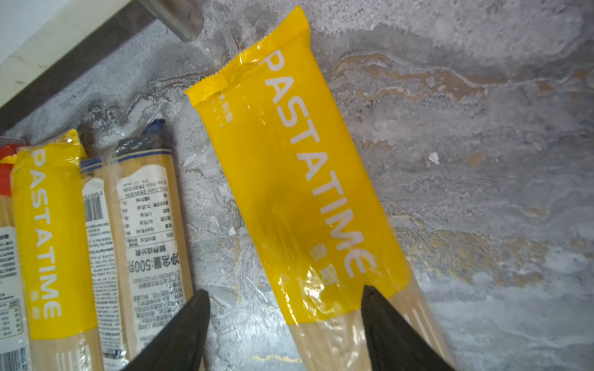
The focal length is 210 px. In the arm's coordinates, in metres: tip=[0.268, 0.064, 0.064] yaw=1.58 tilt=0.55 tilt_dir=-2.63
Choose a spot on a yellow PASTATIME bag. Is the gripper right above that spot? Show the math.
Yellow PASTATIME bag: pixel (46, 184)
Where the gripper would land: (294, 273)
Gap right in the picture ≈ -0.208 m
Gap up in the picture ≈ 0.050 m
Picture right, in the arm's axes = (cos(yaw), sin(yaw)) = (cos(1.58), sin(1.58)) = (-0.009, 1.000)
Picture up, in the arm's axes = (-sin(yaw), cos(yaw)) = (-1.000, -0.009)
Move = gap right × picture right + gap up × picture up = -0.208 × (-0.009, 1.000) + 0.050 × (-1.000, -0.009) = (-0.048, -0.208) m
Target = tip + move = (0.268, 0.064) + (-0.048, -0.208) = (0.220, -0.144) m
Length of the move = √((-0.048)² + (-0.208)²) = 0.213 m
Lined up (within 0.02 m)? 0.213 ≥ 0.02, so no
